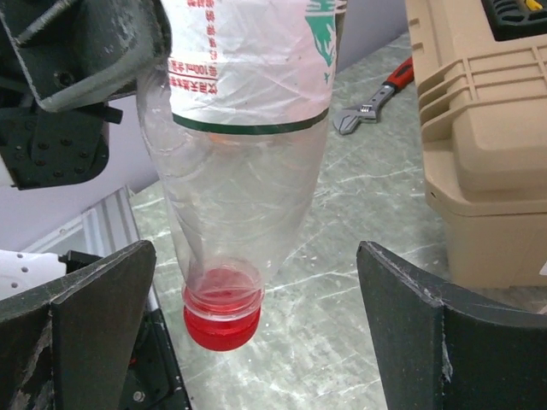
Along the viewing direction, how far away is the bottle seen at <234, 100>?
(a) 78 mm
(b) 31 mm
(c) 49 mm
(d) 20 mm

(a) 78 mm

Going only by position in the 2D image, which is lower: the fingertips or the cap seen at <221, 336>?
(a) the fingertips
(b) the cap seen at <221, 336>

(b) the cap seen at <221, 336>

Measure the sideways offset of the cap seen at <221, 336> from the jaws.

12 mm left

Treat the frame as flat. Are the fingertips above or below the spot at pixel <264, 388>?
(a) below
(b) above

(b) above

